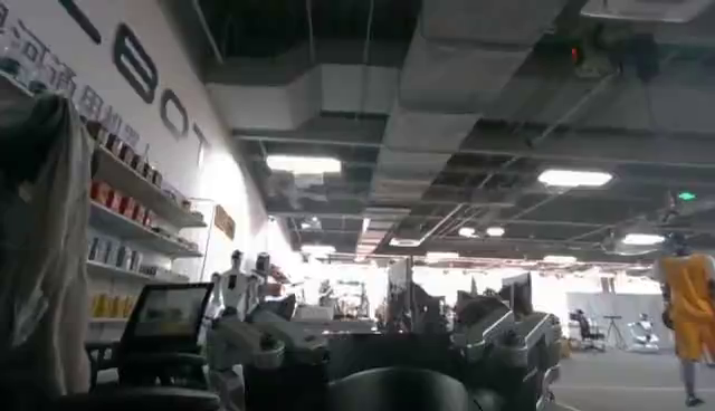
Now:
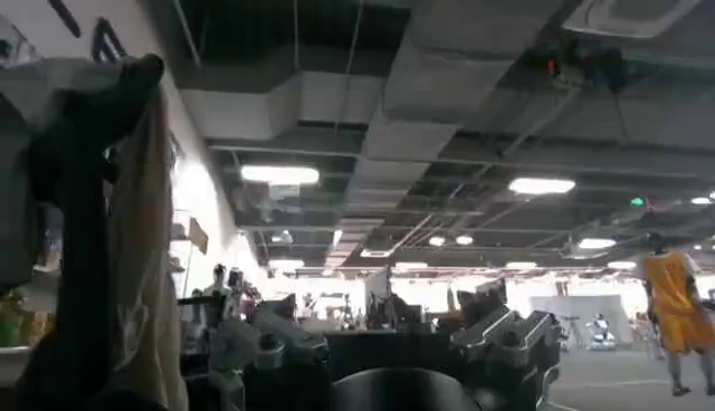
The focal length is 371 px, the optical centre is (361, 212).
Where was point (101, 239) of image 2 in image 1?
moved
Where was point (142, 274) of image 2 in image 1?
moved
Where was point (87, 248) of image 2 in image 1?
moved
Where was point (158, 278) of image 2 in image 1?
moved
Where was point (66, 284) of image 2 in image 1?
moved
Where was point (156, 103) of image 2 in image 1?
moved
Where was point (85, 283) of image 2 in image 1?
moved
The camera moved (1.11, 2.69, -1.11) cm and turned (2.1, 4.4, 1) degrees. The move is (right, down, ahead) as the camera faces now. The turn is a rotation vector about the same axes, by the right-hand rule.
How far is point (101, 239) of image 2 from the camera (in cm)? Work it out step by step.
Match in image 1: it moved, so can't triangulate
Estimated depth: about 30.8 cm
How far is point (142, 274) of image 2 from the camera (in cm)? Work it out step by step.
Match in image 1: it moved, so can't triangulate
Estimated depth: about 39.6 cm
